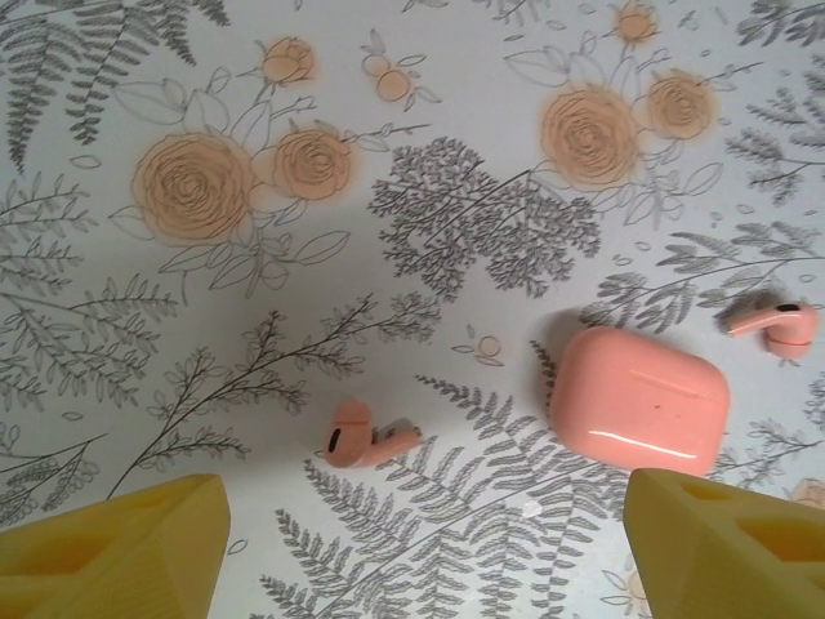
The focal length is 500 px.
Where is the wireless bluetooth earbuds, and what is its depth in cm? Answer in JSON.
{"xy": [361, 439], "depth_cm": 16.3}
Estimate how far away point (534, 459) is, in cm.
17.6
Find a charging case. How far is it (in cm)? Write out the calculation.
Location: (638, 410)
Edge pixels: (555, 377), (723, 433)
Size in pixels = √((723 − 555)² + (433 − 377)²) = 177 px
Actual size ≈ 5.9 cm
Distance = focal length × actual size ÷ size in pixels = 500 × 5.9 ÷ 177 = 16.7 cm
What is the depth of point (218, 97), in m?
0.177
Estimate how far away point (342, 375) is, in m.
0.171
